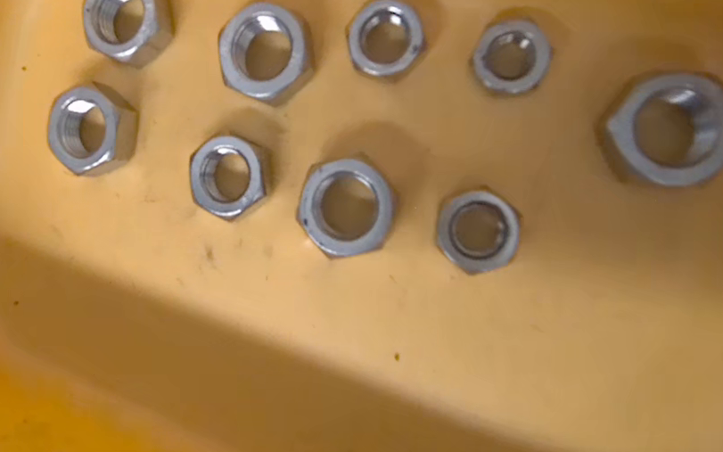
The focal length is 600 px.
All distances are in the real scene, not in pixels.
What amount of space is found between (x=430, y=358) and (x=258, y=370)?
0.156ft

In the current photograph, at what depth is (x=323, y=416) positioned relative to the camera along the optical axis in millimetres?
173

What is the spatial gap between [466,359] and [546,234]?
36 millimetres

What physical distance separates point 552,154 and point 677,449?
0.070 metres

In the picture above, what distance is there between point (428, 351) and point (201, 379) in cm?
6.5

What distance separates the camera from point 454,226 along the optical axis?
0.165 meters

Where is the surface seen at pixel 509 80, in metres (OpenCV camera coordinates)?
(0.035, -0.034, 0.160)

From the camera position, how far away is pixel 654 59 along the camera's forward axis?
0.525 ft

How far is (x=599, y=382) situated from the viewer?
0.545 feet

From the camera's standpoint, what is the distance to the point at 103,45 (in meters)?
0.163

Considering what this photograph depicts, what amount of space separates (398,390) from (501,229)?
48 millimetres

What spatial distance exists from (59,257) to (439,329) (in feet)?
0.381

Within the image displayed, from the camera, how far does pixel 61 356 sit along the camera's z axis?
17.7 cm

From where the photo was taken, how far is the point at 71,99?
164 millimetres

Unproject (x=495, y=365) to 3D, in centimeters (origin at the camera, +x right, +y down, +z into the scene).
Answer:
(3.2, 3.3, 16.9)

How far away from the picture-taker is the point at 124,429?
0.563 feet

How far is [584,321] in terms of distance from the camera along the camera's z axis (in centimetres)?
16.6

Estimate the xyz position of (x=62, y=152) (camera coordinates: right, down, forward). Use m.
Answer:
(-0.090, -0.021, 0.165)
